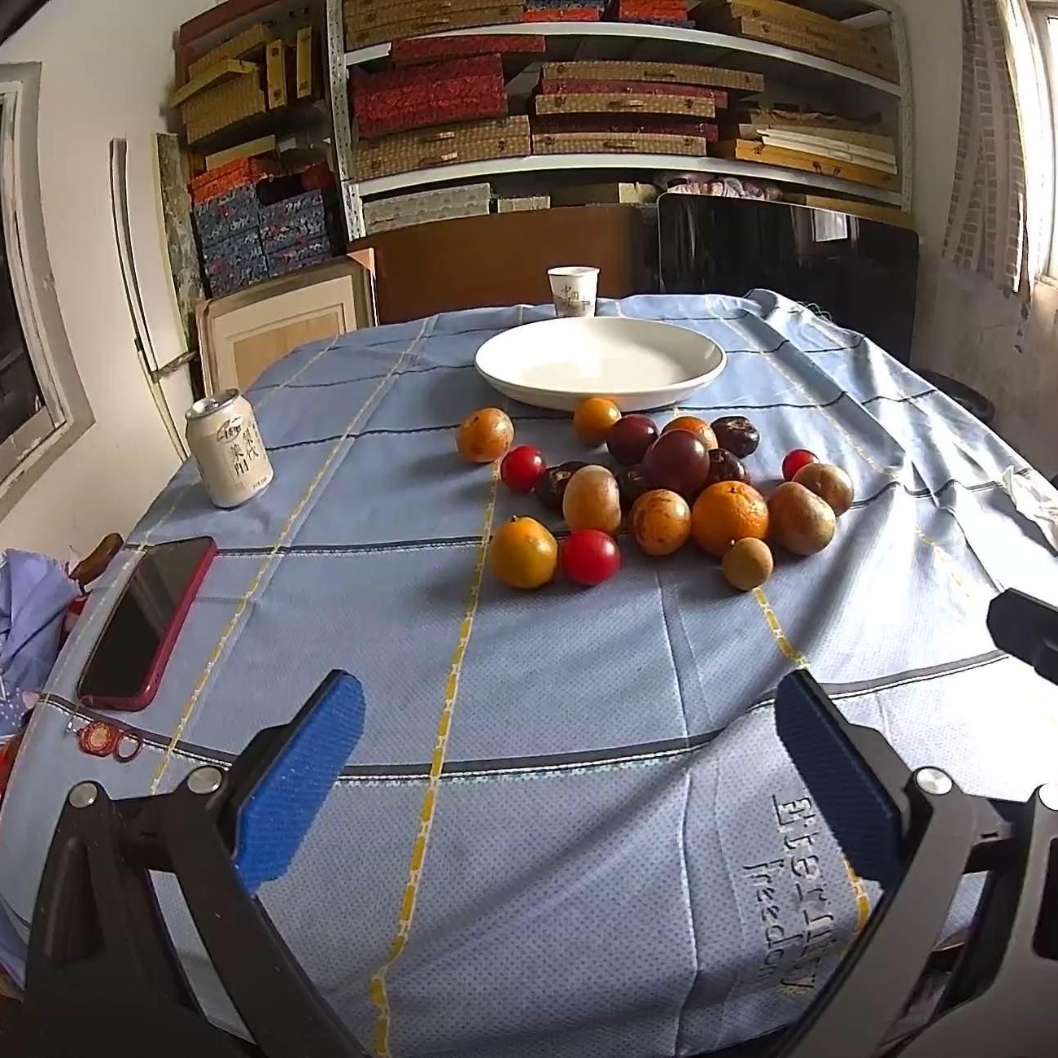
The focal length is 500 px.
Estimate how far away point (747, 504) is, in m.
0.272
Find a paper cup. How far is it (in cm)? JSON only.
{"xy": [572, 284], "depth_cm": 63.7}
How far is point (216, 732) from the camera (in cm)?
20.0
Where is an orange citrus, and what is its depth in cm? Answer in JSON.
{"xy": [730, 512], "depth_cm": 27.1}
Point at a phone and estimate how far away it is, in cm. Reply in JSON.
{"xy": [156, 574], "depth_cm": 29.1}
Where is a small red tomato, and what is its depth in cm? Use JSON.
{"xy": [590, 553], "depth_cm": 26.9}
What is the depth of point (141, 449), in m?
1.085
